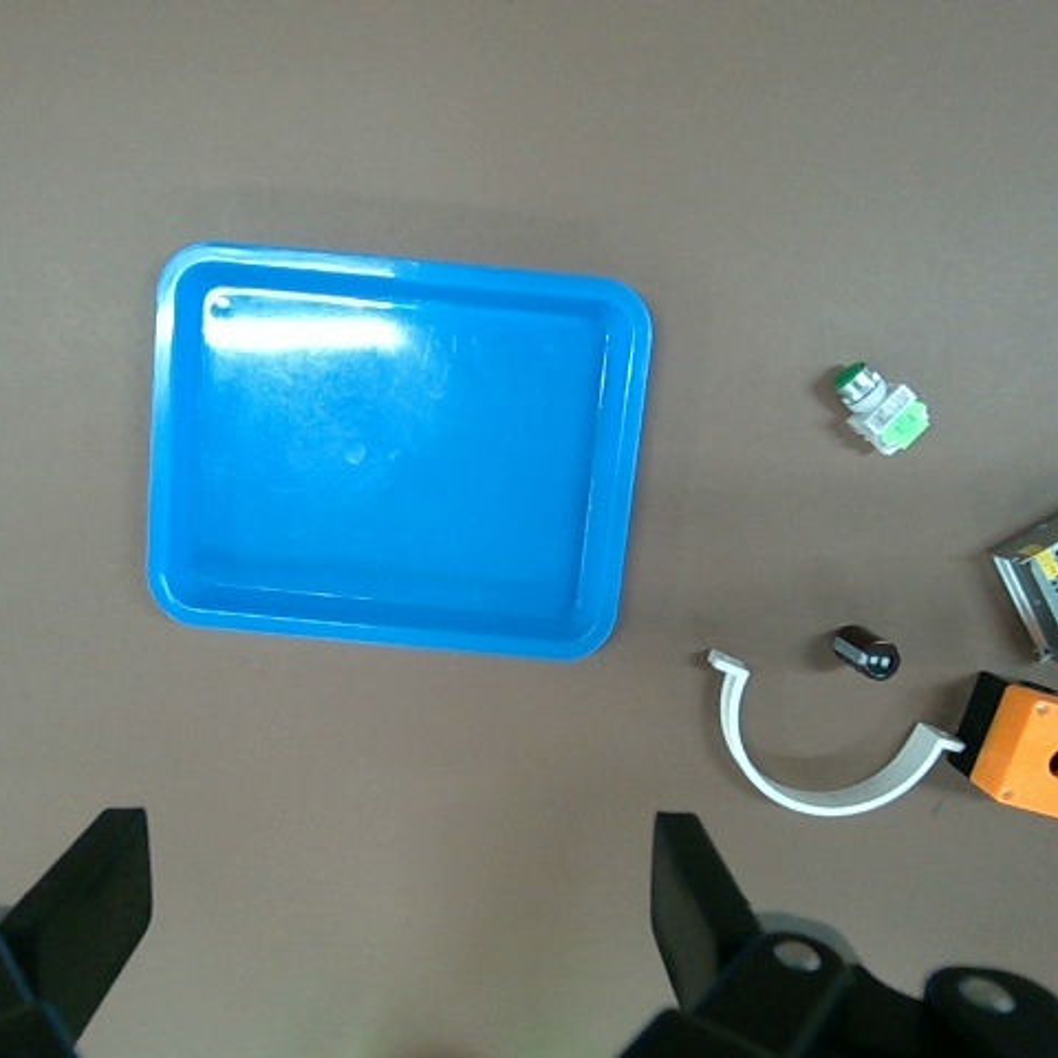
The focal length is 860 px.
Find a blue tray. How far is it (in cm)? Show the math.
Pixel: (395, 441)
Opposite edges: (154, 429), (632, 473)
Span in the image = sqrt((632 - 154)**2 + (473 - 429)**2) = 480 px
Physical span ~ 33.0 cm
Depth = focal length * physical span / span in the image = 860 * 33.0 / 480 = 59.1 cm
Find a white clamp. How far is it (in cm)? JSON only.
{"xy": [929, 739], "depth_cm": 62.9}
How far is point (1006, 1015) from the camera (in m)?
0.092
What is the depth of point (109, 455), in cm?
61.4
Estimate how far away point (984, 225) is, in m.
0.582
